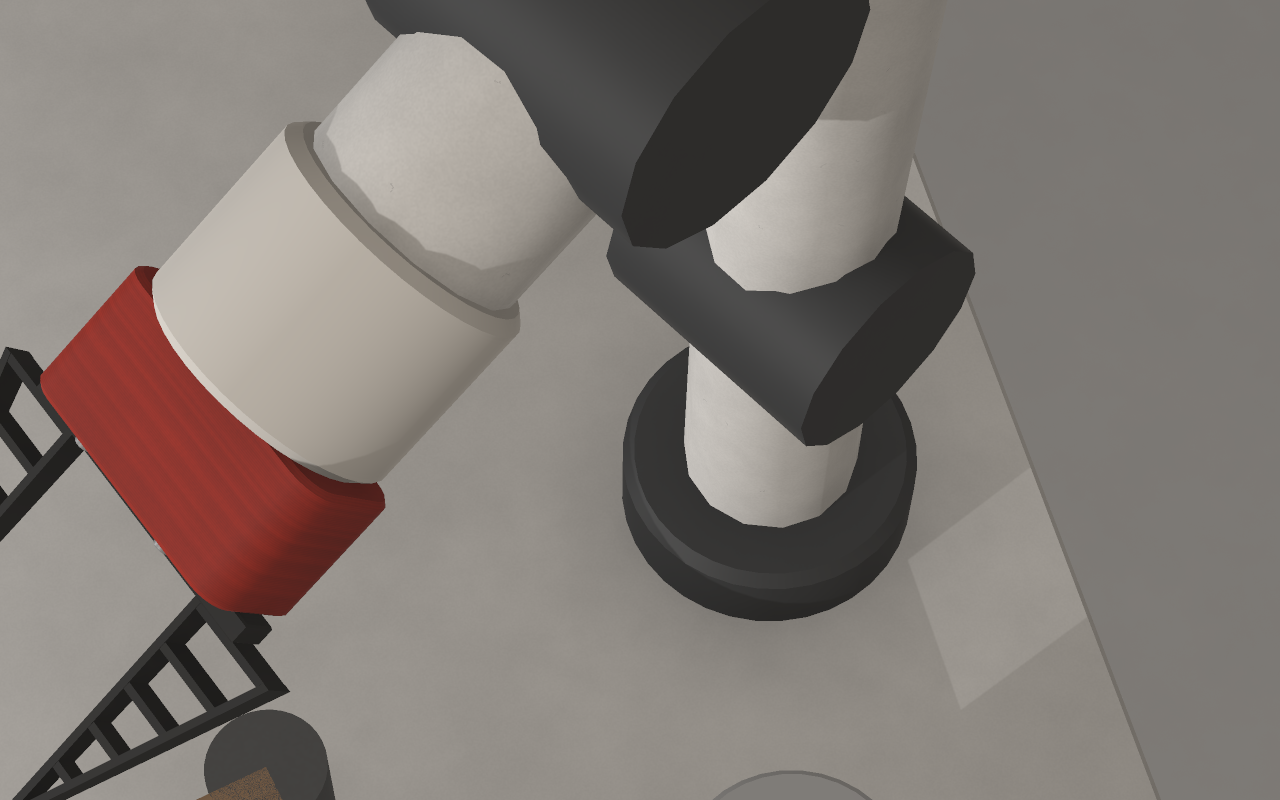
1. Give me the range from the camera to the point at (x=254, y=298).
Approx. 0.719 m.
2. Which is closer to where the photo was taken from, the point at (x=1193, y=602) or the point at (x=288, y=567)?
The point at (x=288, y=567).
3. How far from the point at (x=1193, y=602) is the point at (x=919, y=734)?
Approx. 1.084 m.
